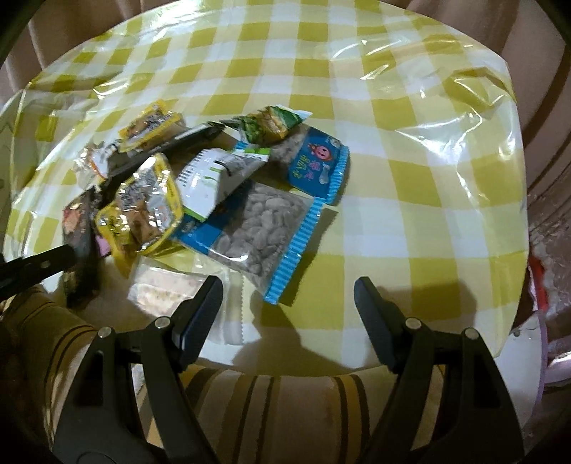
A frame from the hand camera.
**Question:** Which is farther away in this picture, the surface at (156,182) or the surface at (290,42)?
**Answer:** The surface at (290,42)

**Question:** For the surface at (466,273) and the surface at (449,143), which is farther from the camera?
**Answer:** The surface at (449,143)

**Question:** Checking: how far is the surface at (406,210) from my camera right now?
**Answer:** 181 millimeters

**Question:** The surface at (437,307) is how far from the camera?
**Answer:** 139 millimeters

**Question:** Looking at this photo, what's the depth of the surface at (398,151)?
**Answer:** 218 millimeters

